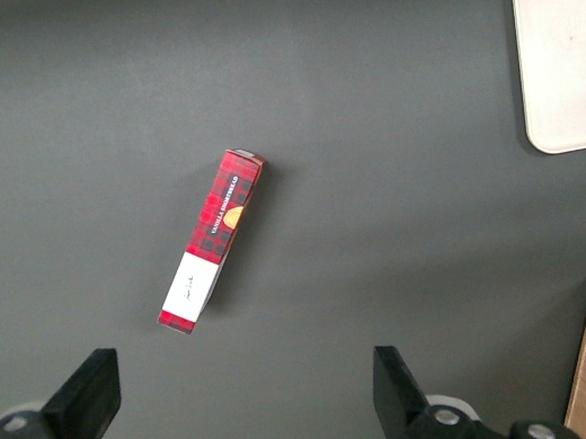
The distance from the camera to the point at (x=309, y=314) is 58.3 cm.
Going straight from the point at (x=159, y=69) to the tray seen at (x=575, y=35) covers 50.0 cm.
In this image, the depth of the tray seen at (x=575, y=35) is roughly 52.7 cm.
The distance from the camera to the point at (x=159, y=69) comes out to 52.2 cm.
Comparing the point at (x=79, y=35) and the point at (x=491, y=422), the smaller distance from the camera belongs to the point at (x=79, y=35).
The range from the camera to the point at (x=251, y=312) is 57.9 cm.
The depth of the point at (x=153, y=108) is 53.0 cm.
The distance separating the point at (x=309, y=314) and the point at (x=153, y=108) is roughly 33.1 cm.
